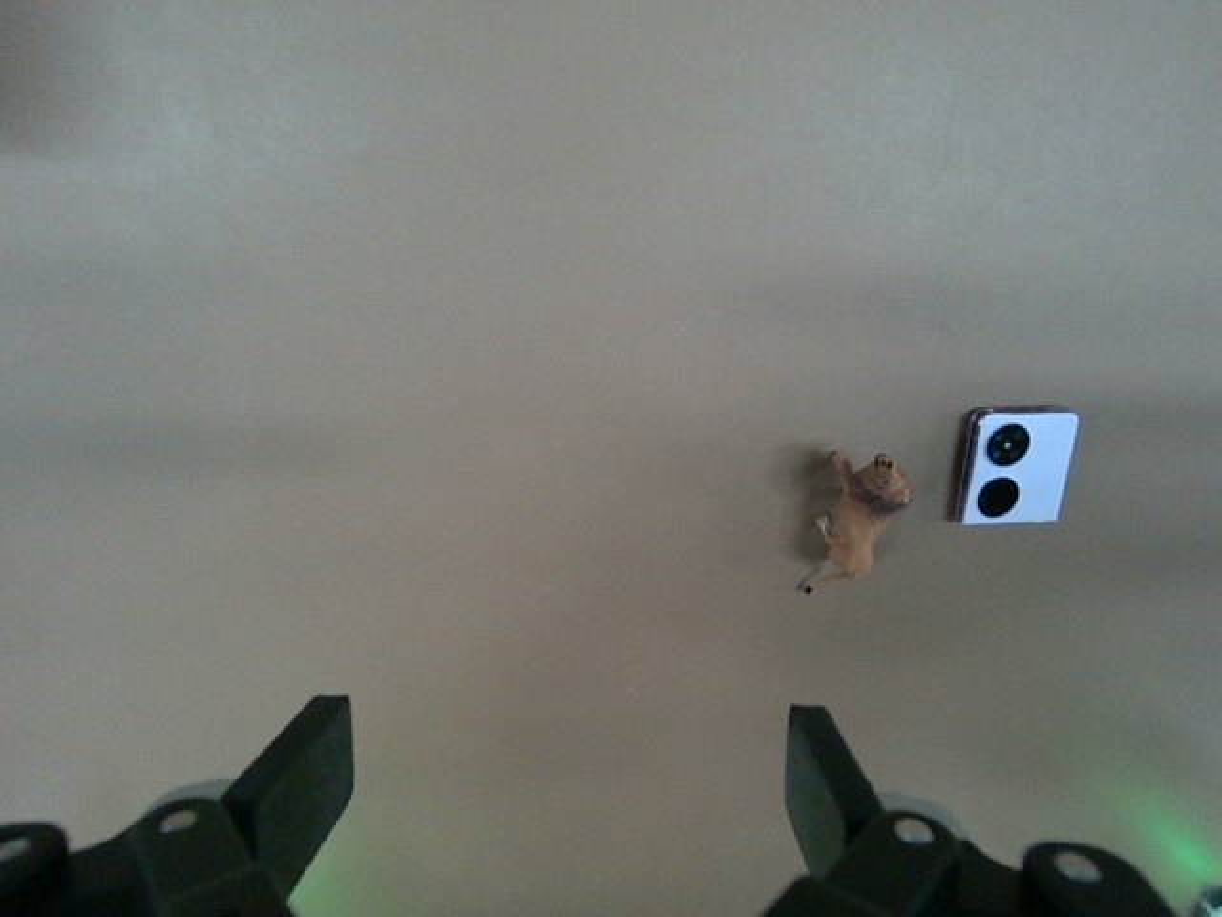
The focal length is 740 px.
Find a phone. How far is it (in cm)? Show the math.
Position in the image: (1016, 467)
Opposite edges: (1005, 524), (1021, 407)
Size in the image = √((1021 - 1005)² + (524 - 407)²) = 118 px
Actual size ≈ 8.6 cm
Distance = focal length × actual size / size in the image = 740 × 8.6 / 118 = 53.9 cm
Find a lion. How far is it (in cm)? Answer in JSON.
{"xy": [854, 528], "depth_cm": 48.6}
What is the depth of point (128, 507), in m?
0.492
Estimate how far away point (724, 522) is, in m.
0.530
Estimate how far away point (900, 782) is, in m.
0.626
